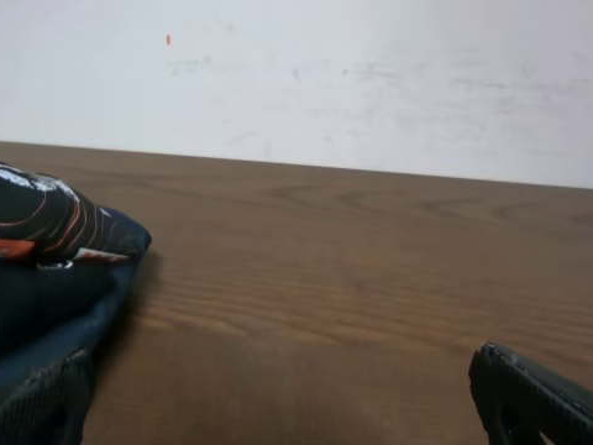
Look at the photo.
[request] how far away is point (431, 58) from the camera in this shot
[reply] It's 0.527 m away.
[request] Is point (250, 151) nearer the camera than point (263, 210), or is it the reverse?
[reply] That's point (263, 210).
[request] How far does point (237, 262) lie from the point of view of this shot?
[reply] About 0.399 m.
[request] Point (116, 80) is how far from the camera?
[reply] Estimated at 0.566 m.
[request] Of the two, point (267, 308) and point (503, 100), which one is farther back?
[reply] Probably point (503, 100).
[request] From point (250, 151), how far is point (263, 210)?
[reply] It's about 0.155 m.
